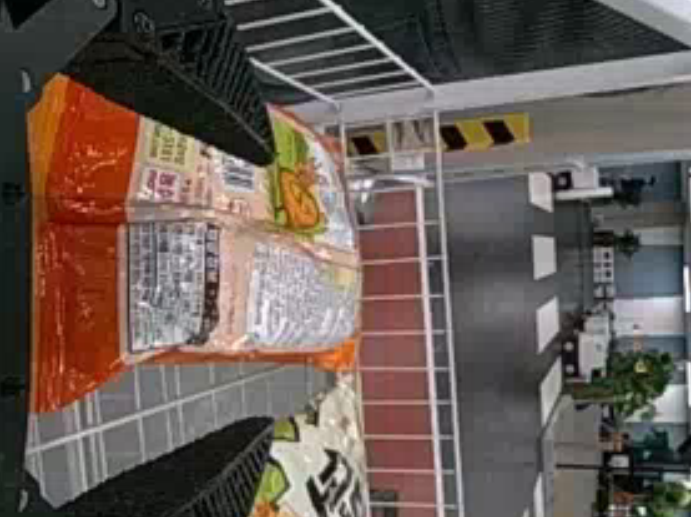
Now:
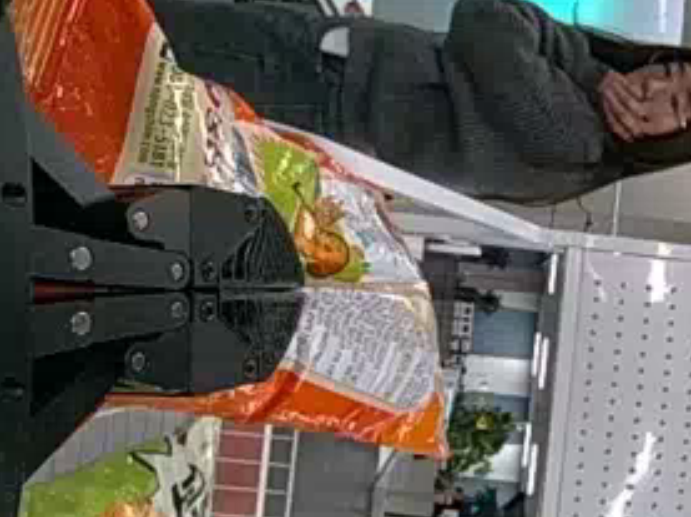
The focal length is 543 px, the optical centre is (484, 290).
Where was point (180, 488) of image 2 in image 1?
[318, 482]
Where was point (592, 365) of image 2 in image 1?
out of view
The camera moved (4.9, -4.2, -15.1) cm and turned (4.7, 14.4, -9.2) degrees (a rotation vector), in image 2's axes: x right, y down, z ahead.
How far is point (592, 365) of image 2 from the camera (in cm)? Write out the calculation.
In image 1: out of view, so can't triangulate
Estimated depth ~ 52.6 cm
